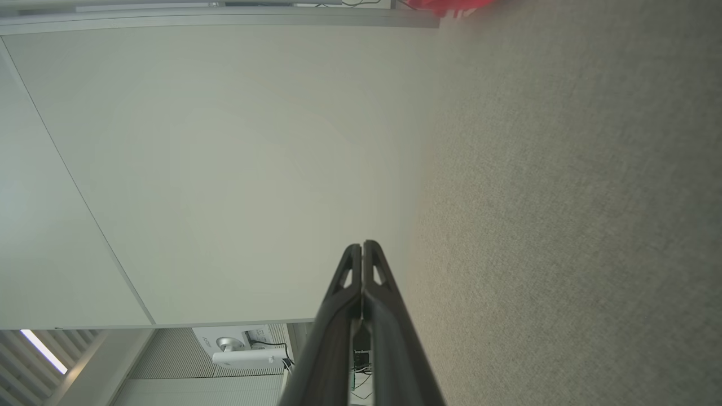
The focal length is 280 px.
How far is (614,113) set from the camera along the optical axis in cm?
12.2

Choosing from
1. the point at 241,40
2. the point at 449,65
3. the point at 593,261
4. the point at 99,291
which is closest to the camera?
the point at 593,261

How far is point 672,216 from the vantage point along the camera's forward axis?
10.4 centimetres

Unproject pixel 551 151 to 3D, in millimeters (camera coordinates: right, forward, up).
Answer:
(109, 157, 43)

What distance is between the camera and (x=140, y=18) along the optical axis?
461 millimetres

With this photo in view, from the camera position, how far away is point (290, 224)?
2.264ft

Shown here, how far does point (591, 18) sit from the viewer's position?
0.425ft

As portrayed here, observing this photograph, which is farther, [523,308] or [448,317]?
[448,317]

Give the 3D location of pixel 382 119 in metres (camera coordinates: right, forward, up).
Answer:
(0.045, 0.576, 0.221)

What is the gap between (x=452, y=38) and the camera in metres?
0.287

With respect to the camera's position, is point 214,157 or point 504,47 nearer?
point 504,47

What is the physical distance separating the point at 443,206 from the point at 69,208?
0.880m

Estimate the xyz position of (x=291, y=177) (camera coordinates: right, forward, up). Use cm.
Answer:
(-15.5, 61.7, 10.7)

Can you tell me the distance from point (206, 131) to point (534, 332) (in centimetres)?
60.8

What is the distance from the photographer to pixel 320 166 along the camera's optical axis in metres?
0.607

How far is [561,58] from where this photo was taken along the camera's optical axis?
0.485ft

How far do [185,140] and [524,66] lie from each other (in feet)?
1.987

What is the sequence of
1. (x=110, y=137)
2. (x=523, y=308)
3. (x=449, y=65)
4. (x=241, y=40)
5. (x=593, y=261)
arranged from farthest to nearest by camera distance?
(x=110, y=137)
(x=241, y=40)
(x=449, y=65)
(x=523, y=308)
(x=593, y=261)

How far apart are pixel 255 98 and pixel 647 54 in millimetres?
535

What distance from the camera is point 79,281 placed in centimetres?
76.5

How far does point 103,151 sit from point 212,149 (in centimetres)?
25.3

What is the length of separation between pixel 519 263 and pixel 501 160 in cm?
7.5

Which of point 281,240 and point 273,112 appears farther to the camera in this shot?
point 281,240
